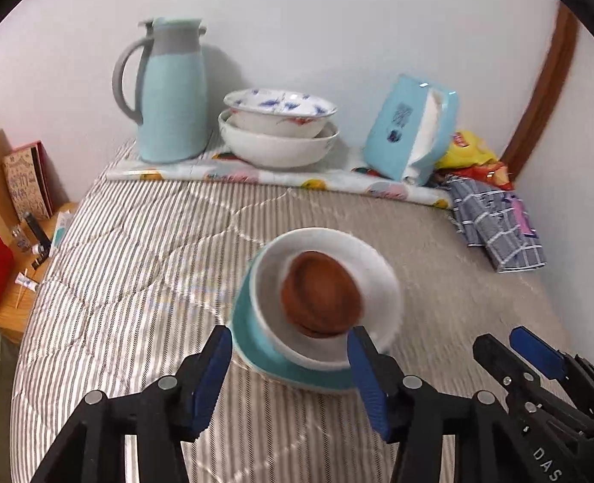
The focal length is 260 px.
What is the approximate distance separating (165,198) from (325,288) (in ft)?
0.850

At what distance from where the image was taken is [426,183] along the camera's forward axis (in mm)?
498

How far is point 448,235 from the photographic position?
404mm

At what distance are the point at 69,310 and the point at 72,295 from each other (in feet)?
0.067

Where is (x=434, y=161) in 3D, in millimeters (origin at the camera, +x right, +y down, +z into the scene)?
(221, -134, 372)

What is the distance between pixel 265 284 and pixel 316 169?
0.281m

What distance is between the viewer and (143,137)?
35.0 cm

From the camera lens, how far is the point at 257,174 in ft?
1.224

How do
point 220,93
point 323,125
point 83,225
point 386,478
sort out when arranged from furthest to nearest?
point 220,93 > point 323,125 > point 83,225 > point 386,478

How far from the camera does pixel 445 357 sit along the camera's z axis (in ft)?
0.819

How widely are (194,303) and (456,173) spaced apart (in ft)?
1.878

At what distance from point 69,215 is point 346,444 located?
2.253ft

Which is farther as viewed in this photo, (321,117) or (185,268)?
(321,117)

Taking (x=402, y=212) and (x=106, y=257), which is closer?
(x=106, y=257)

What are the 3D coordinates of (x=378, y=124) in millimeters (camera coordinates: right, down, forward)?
(151, -218, 438)

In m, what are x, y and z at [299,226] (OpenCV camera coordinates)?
(0.003, -0.020, 0.342)

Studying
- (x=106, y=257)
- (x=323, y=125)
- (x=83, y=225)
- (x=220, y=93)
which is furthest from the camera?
(x=220, y=93)

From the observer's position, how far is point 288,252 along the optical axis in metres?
0.217

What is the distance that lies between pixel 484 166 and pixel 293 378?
587 mm

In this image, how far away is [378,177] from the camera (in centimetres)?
42.8

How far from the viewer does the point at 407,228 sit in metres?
0.389

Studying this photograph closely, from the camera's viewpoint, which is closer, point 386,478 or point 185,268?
point 386,478

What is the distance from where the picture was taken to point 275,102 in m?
0.452
